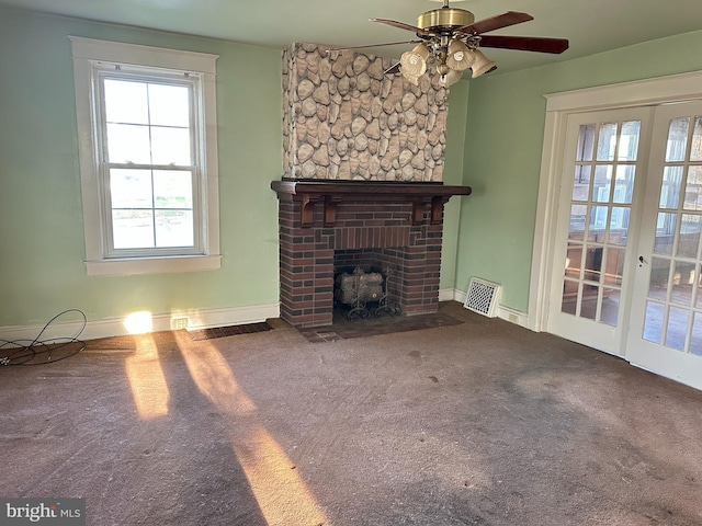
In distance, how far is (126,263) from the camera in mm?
4086

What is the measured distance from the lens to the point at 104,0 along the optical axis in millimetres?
3219

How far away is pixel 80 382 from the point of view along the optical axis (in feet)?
10.8

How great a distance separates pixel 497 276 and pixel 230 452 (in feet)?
11.6

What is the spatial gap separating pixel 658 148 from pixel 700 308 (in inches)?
47.9

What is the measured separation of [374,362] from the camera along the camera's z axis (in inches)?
150

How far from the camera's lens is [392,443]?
2664 millimetres

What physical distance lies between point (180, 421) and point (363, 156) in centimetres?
284

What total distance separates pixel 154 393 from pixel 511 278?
11.6 feet

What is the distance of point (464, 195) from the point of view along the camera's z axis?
527 cm

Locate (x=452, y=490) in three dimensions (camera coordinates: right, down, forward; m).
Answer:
(0.47, 1.06, 2.28)

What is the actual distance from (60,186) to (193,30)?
1.62 metres

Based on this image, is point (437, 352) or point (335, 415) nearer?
point (335, 415)

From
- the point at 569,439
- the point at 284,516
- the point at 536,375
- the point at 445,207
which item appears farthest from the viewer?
the point at 445,207

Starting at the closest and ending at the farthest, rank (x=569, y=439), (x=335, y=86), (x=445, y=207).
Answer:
1. (x=569, y=439)
2. (x=335, y=86)
3. (x=445, y=207)

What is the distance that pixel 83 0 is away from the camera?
3.23 metres

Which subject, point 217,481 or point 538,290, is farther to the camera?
point 538,290

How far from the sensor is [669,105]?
142 inches

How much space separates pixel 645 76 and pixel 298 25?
104 inches

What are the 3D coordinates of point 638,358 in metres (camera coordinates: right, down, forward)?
(2.30, 0.77, 3.89)

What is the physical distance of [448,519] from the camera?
6.85ft

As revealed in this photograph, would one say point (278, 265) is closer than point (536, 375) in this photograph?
No

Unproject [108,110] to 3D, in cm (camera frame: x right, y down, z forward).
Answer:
(-196, -124, 394)
